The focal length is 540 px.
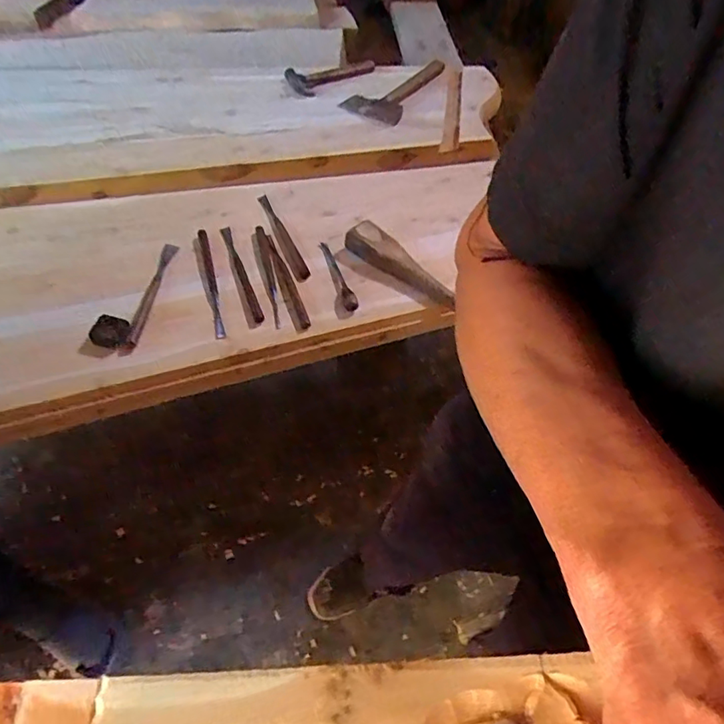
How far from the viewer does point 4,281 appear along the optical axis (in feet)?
3.311

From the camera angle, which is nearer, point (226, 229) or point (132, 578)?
point (226, 229)

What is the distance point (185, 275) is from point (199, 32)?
104.9cm

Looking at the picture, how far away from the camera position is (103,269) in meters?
1.037

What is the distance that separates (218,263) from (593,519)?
0.952m

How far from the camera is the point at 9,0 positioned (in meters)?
1.662

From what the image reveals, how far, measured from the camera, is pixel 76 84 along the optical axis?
4.668 ft

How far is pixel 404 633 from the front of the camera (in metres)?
1.238

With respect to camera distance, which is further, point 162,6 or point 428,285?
point 162,6

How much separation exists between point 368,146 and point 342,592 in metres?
1.074

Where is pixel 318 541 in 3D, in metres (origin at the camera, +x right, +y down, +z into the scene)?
(-0.110, 0.452, 1.350)

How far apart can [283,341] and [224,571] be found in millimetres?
653

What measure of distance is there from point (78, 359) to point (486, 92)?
135.0 centimetres

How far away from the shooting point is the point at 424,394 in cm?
159.5

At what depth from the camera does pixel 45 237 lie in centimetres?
102.9

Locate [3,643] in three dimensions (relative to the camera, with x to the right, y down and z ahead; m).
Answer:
(-0.726, 0.571, 1.086)

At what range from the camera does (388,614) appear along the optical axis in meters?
1.233

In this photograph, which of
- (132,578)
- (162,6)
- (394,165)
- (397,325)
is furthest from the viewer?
(162,6)

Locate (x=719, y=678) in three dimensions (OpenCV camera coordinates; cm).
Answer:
(8.9, 7.9, 13.3)

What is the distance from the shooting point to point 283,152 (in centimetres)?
129.5

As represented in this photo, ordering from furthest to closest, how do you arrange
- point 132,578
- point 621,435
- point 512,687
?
point 132,578 > point 621,435 > point 512,687

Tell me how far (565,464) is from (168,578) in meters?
1.242

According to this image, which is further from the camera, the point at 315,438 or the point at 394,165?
the point at 315,438
